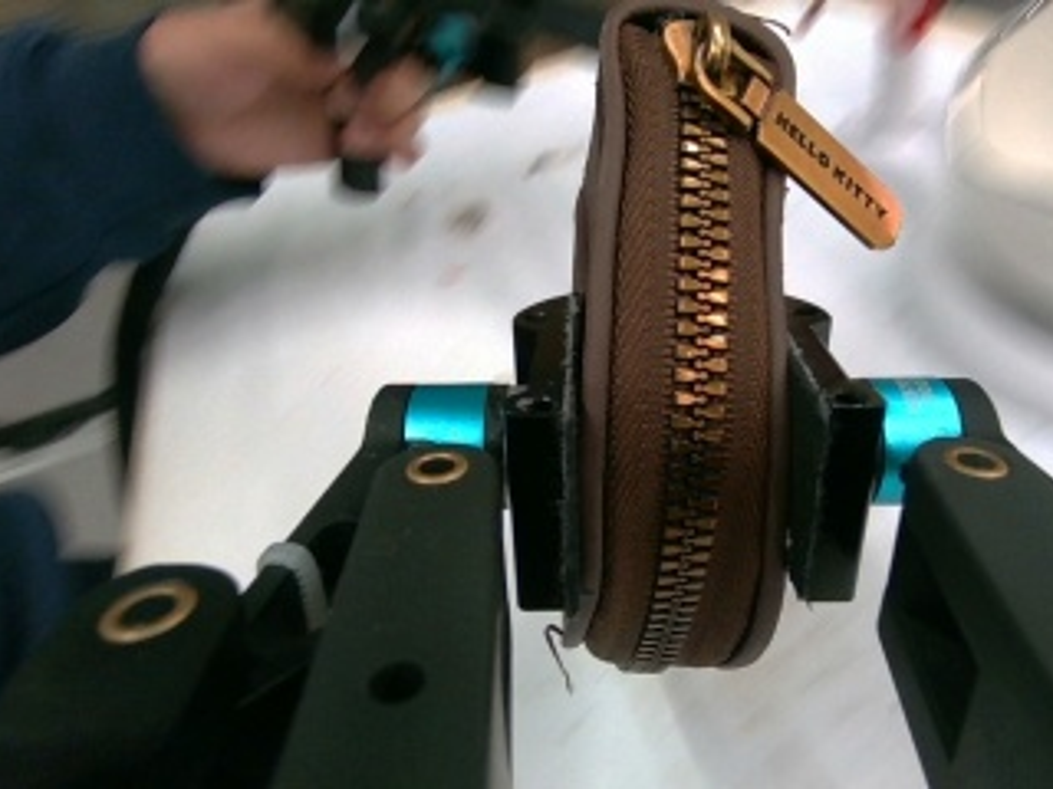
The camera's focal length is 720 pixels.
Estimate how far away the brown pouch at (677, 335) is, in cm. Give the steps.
True size ≈ 2.6 cm
Endpoints: (584, 333), (785, 338)
Apparent size = √((785 - 584)² + (338 - 333)²) = 201 px
Depth = focal length × true size / apparent size = 720 × 2.6 / 201 = 9.3 cm
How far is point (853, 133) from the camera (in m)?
0.356
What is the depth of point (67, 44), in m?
0.291
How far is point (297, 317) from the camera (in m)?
0.344
